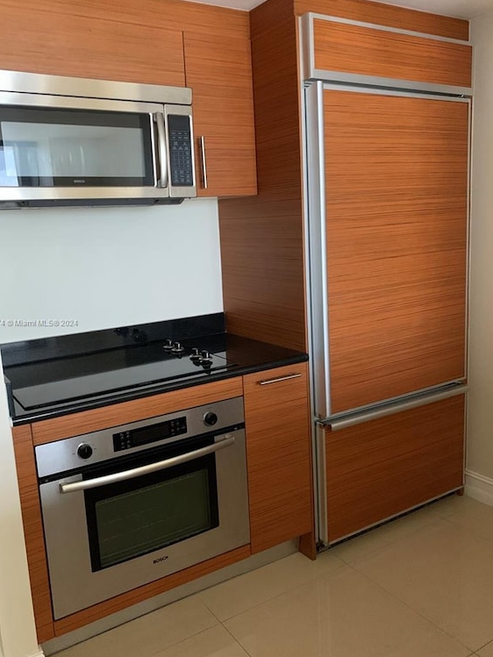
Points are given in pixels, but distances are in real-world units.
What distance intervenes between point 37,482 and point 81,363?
24.8 inches

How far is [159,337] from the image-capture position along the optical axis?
8.57 ft

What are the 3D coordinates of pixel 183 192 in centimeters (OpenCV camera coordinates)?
(-23, -50, 217)

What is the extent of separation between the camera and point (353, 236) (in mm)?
2249

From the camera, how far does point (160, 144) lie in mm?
2089

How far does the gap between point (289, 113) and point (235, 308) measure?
91 cm

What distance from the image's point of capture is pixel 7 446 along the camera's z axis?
1.68 metres

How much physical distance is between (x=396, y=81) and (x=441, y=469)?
1.72m

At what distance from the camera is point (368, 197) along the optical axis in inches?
89.3

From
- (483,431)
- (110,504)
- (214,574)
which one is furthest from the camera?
(483,431)

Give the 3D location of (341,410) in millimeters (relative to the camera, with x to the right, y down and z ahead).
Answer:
(380, 329, 2352)

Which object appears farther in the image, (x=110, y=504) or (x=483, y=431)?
(x=483, y=431)

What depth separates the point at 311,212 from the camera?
7.10 feet

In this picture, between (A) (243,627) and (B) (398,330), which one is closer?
(A) (243,627)

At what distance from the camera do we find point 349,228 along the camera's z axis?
2.23 m

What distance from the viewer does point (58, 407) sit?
70.3 inches

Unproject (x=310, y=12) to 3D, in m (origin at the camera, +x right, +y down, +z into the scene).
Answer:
(0.22, -1.11, 2.06)

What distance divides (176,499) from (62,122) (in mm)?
1336

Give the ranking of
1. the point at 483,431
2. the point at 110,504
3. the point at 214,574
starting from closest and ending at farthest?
the point at 110,504 < the point at 214,574 < the point at 483,431

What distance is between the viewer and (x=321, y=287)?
220cm

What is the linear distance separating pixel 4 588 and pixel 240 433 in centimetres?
89

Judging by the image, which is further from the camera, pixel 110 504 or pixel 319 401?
pixel 319 401

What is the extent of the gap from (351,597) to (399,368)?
0.92m
